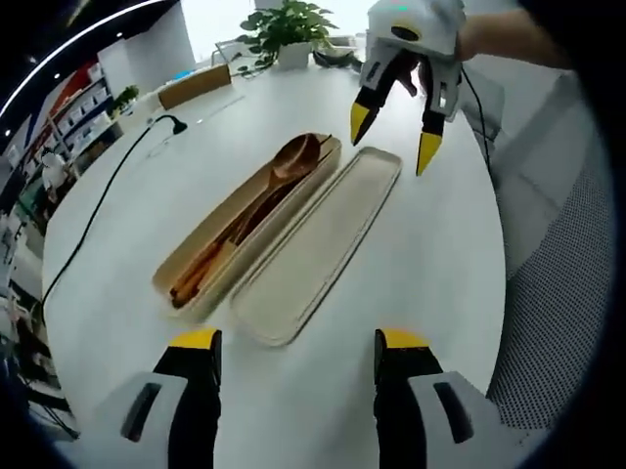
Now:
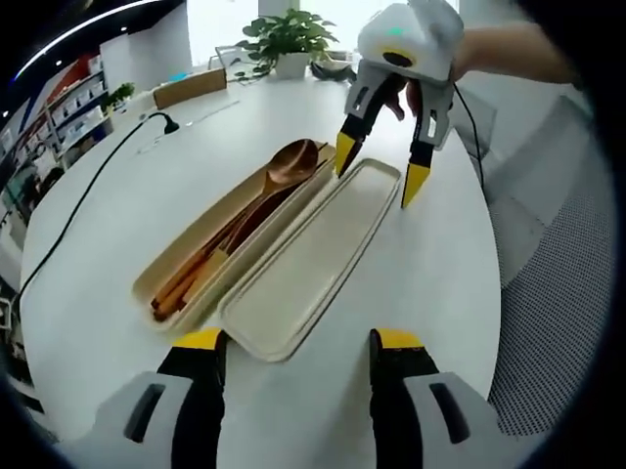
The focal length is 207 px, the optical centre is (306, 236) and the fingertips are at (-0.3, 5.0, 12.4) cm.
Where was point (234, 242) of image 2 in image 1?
[242, 235]
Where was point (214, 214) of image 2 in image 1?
[224, 210]
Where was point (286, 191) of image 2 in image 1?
[289, 184]
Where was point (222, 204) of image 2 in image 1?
[230, 201]
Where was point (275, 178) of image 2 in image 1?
[279, 173]
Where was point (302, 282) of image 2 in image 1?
[305, 270]
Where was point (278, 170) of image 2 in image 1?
[281, 166]
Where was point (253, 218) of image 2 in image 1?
[260, 211]
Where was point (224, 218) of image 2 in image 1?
[233, 213]
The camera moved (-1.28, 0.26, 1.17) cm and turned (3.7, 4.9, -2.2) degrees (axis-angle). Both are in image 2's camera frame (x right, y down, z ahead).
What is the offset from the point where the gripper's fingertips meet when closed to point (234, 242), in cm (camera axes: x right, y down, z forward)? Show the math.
Same point in image 1: (242, 235)
Lens distortion: small
Corrected for the turn = (242, 235) rotated by (-3.7, -4.9, 2.2) degrees = (222, 246)
Disparity in x = 222 - 234 = -12 px
Pixels from centre = 222 - 306 = -84 px
Depth = (focal length · move right - pixels from centre · move ahead) / disparity = (207 · (-1.28) - (-84) · 1.17) / (-12) = (-264.96 - (-98.28)) / (-12) = -166.68 / (-12) = 13.9 cm
Right of the camera ≈ -5.0 cm
Down from the camera ≈ 0.4 cm
From the fingertips = (right, down, depth) - fingertips = (-5.0, 0.4, 13.9) - (-0.3, 5.0, 12.4) = (-4.7, -4.6, 1.5) cm
Between the fingers? no
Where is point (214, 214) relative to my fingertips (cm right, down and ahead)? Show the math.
Same point in image 1: (224, 210)
Lens distortion: too large to triangulate
Depth by eye ≈ 15.6 cm
Right of the camera ≈ -7.4 cm
Down from the camera ≈ -1.8 cm
From the fingertips = (right, down, depth) - fingertips = (-7.4, -1.8, 15.6) - (-0.3, 5.0, 12.4) = (-7.1, -6.8, 3.2) cm
Between the fingers? no
